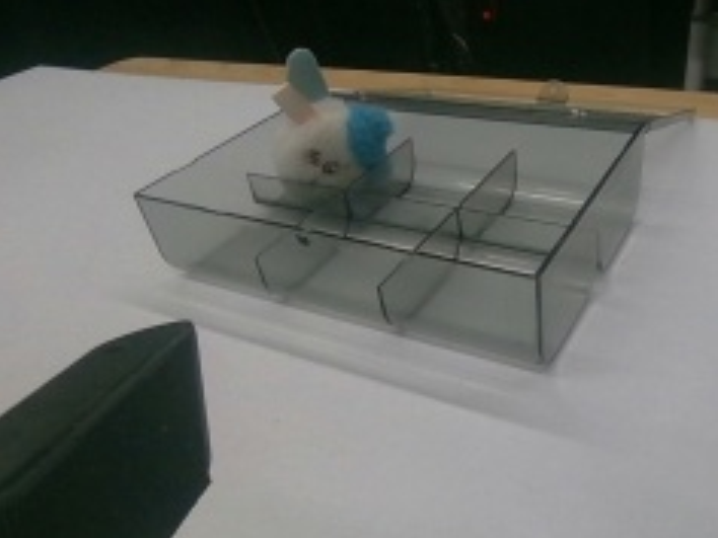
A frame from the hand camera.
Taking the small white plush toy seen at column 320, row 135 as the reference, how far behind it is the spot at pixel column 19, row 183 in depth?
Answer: roughly 15.0 cm
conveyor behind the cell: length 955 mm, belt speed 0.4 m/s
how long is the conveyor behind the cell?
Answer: 955 mm
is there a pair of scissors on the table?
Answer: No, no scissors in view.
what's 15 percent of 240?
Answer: 15 percent of 240 is 36.
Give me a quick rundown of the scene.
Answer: A clear grey-tinted plastic organizer with dividers sits on a white surface, with a small fluffy toy in its back left area. A dark gripper finger pokes in from the lower left. The background is dark, with a strip of light wood along the far edge of the table.
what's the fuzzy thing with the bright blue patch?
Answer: It's a small fluffy pom-pom style toy with a little face and ears.
